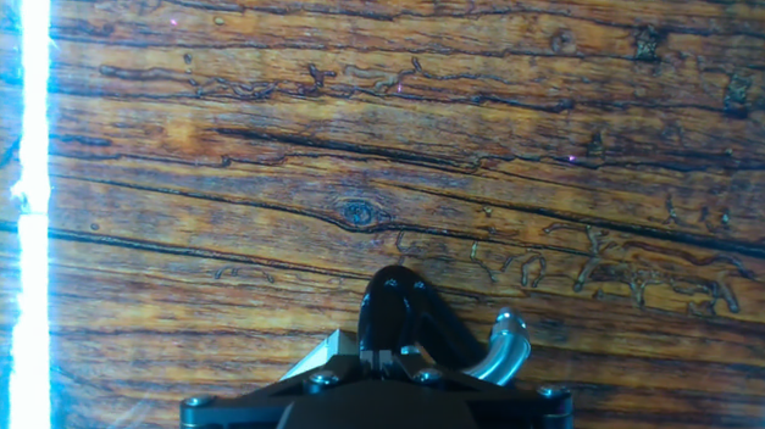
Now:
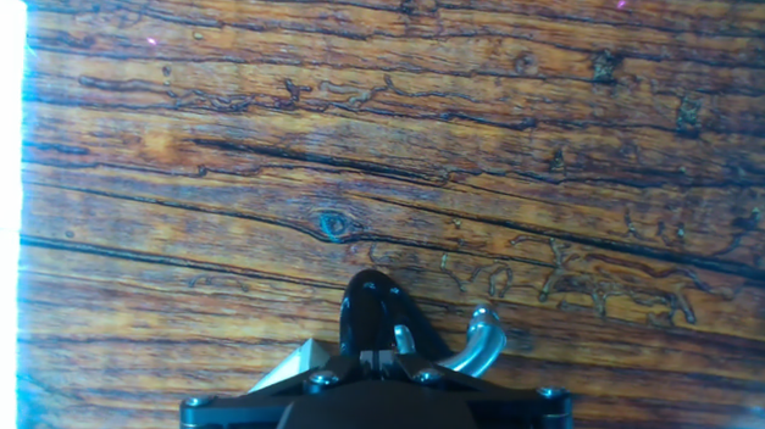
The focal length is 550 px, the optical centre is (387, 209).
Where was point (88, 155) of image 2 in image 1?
[111, 146]
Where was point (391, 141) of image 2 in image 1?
[419, 127]
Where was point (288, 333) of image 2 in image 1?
[315, 324]
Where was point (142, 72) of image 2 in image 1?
[163, 60]
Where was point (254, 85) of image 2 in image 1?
[277, 71]
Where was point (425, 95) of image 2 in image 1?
[455, 78]
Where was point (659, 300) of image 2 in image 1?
[700, 288]
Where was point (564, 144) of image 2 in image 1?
[603, 126]
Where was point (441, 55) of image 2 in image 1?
[472, 34]
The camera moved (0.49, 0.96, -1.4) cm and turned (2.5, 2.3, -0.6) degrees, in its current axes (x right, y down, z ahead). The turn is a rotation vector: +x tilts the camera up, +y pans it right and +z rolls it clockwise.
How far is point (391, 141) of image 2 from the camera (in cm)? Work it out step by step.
In image 1: (419, 127)
Lens distortion: small
With the camera's turn undone = (419, 127) rotated by (-2.5, -2.3, 0.6) degrees = (397, 152)
Parallax in y = 152 - 141 = 11 px
Pixels from centre = 152 - 209 = -57 px
Depth = (focal length · move down - pixels from centre · move ahead) / parallax = (550 · 0.96 - (-57) · (-1.4)) / 11 = (528 - 79.8) / 11 = 448.2 / 11 = 40.7 cm
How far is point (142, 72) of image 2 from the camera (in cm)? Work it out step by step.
In image 1: (163, 60)
Lens distortion: small
With the camera's turn undone = (163, 60) rotated by (-2.5, -2.3, 0.6) degrees = (141, 81)
Parallax in y = 81 - 72 = 9 px, too small to triangulate
Depth by eye ≈ 38.9 cm
